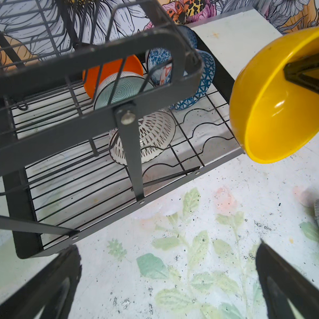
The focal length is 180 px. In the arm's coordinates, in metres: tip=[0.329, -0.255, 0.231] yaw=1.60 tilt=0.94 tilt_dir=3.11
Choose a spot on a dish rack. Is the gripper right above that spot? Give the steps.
Dish rack: at (131, 154)
Where the gripper would land: (156, 252)
Error right in the image ≈ -0.025 m
Error up in the image ≈ 0.064 m
Image right, in the arm's axes = (cos(yaw), sin(yaw)) = (cos(1.60), sin(1.60)) = (-0.029, 1.000)
Image up, in the arm's axes = (-sin(yaw), cos(yaw)) = (-1.000, -0.029)
Move = error right · image right + error up · image up = -0.025 · (-0.029, 1.000) + 0.064 · (-1.000, -0.029) = (-0.063, -0.027) m
New position = tip + move = (0.329, -0.255) + (-0.063, -0.027) = (0.266, -0.282) m
Distance to move = √((-0.063)² + (-0.027)²) = 0.069 m
Lined up (within 0.02 m)? 0.069 ≥ 0.02, so no
